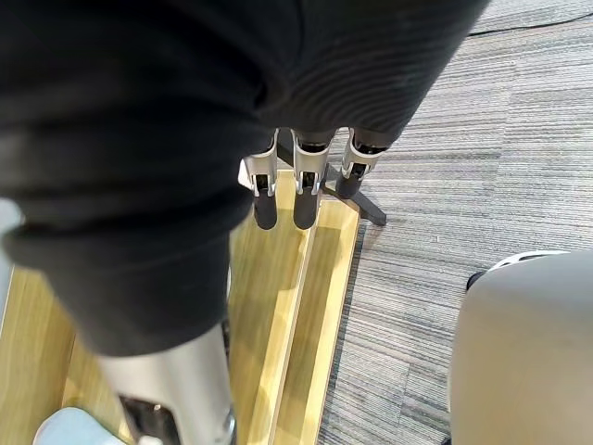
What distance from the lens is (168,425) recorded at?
2.23 inches

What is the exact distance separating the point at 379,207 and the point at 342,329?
0.261 m

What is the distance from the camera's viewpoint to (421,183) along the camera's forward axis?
52.5 cm

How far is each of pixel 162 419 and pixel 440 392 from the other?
549 mm

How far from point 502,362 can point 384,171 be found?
49.8cm

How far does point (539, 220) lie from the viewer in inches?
16.72

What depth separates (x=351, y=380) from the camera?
552 millimetres

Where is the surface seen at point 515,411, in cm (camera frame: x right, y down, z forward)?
(8.9, 7.0, 10.8)

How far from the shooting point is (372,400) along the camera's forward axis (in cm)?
52.6

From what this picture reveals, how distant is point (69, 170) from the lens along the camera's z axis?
0.039 m

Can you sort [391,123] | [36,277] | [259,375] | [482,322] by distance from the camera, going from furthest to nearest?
1. [259,375]
2. [36,277]
3. [482,322]
4. [391,123]

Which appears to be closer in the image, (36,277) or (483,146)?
(36,277)

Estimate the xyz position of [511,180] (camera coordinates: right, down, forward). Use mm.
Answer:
(360, -87, 449)

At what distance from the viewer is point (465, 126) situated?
1.624ft

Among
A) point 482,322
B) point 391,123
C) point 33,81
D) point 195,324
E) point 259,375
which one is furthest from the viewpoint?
point 259,375

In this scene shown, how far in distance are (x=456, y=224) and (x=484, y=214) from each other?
0.043m

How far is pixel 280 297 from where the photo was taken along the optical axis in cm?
39.1

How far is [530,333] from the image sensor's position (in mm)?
111

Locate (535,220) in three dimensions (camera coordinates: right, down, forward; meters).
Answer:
(0.380, -0.022, 0.428)

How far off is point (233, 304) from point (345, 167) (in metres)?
0.336

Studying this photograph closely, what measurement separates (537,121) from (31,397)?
31.37 inches

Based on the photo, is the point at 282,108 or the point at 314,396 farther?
the point at 314,396

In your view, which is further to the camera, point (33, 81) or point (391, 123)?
point (391, 123)
